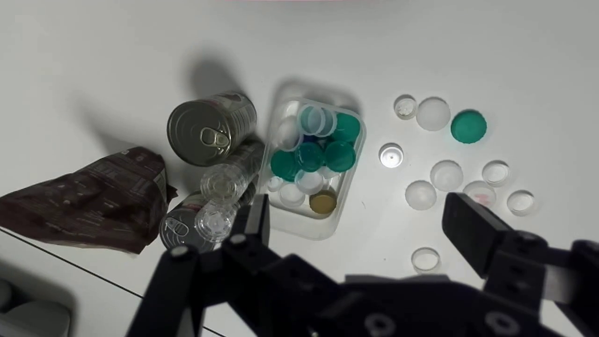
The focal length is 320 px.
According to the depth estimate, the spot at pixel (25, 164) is 0.545 meters from the camera.
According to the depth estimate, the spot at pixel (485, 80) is 0.387 meters from the camera.
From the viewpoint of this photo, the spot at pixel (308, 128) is 0.418 meters away.
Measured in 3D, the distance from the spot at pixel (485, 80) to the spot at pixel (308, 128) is 0.222 meters.
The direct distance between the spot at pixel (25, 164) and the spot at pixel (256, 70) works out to 0.442 meters.
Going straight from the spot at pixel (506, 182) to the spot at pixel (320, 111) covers 0.262 meters.
